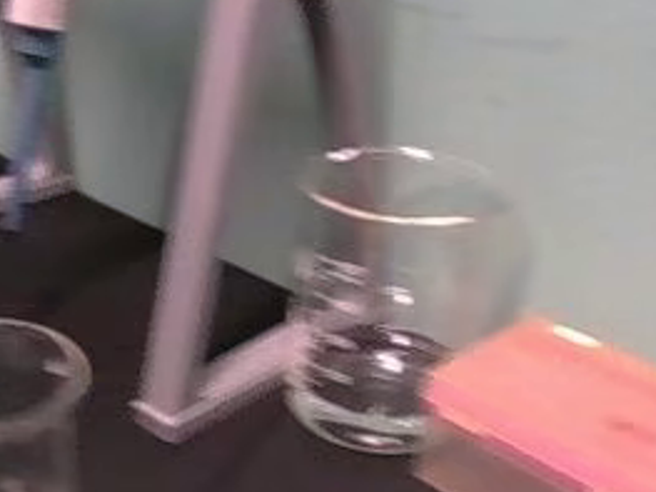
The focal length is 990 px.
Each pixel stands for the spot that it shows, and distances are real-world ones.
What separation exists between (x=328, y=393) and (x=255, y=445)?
1.64 inches

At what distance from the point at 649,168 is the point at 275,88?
0.717 ft

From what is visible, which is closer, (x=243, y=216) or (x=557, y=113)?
(x=557, y=113)

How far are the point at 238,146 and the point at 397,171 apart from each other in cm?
9.4

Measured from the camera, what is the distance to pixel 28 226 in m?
0.652

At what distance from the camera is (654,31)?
0.418 m

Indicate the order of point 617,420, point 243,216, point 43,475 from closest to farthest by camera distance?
point 43,475 < point 617,420 < point 243,216

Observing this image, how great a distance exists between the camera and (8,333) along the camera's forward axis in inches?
9.23

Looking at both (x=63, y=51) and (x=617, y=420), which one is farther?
(x=63, y=51)

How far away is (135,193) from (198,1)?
0.486 ft

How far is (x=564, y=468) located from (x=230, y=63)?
8.15 inches

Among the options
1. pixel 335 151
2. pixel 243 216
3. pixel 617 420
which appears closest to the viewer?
pixel 617 420

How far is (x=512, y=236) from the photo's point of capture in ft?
1.595

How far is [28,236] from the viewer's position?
2.082 feet

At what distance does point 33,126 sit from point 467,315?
0.747ft

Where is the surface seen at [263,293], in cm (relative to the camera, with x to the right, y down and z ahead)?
(-4.0, 2.9, 58.8)

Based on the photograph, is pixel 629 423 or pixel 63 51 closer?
pixel 629 423

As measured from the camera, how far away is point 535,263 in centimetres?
48.1

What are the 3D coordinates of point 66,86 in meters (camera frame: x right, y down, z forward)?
(-0.186, -0.113, 0.694)

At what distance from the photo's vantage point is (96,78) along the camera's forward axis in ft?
2.196

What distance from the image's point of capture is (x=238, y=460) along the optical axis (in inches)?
17.13

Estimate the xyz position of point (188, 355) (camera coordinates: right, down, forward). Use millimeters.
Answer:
(-63, 49, 435)

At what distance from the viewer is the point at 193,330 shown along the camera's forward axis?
431 mm
